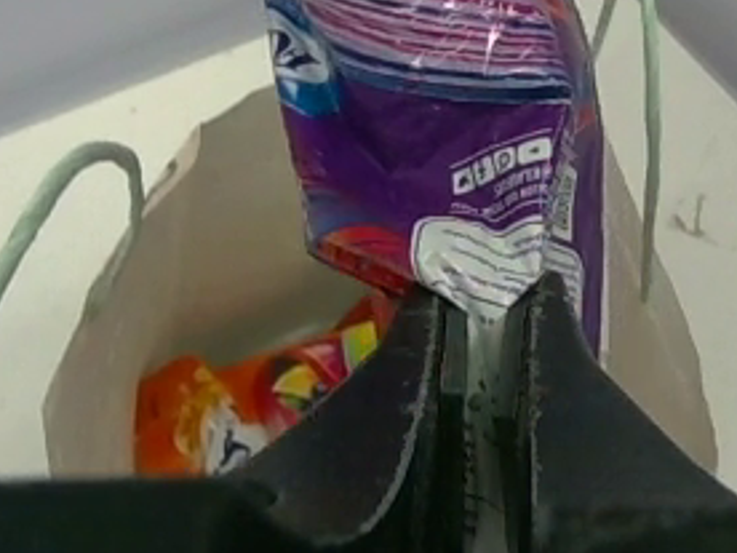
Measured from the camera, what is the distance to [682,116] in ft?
2.217

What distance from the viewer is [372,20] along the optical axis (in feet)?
0.457

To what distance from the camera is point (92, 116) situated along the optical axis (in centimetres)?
65.5

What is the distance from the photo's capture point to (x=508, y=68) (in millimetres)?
136

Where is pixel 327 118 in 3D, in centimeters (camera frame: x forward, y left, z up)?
(14.8, 0.6, 2.2)

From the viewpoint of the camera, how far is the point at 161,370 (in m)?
0.408

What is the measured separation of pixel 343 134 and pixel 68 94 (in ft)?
1.815

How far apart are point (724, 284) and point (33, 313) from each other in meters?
0.388

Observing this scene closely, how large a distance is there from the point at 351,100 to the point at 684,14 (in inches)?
26.67

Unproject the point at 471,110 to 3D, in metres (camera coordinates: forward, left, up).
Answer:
(0.136, -0.014, 0.022)

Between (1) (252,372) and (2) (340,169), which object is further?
(1) (252,372)

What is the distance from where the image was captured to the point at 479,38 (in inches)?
5.36

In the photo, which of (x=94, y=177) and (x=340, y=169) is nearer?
(x=340, y=169)

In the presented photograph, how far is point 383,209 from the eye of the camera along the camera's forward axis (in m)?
0.142

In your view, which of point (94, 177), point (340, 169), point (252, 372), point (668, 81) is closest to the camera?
point (340, 169)

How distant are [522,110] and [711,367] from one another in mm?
484

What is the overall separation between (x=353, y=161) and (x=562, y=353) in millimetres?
50

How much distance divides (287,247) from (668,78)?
0.394 meters

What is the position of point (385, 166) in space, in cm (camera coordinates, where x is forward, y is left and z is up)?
(14.2, -0.3, 1.5)

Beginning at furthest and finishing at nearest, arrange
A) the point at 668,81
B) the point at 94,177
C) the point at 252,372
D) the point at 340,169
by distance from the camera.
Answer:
the point at 668,81
the point at 94,177
the point at 252,372
the point at 340,169

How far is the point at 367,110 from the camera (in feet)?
0.466

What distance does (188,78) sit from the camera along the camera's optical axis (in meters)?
0.673

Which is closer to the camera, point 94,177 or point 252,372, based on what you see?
point 252,372
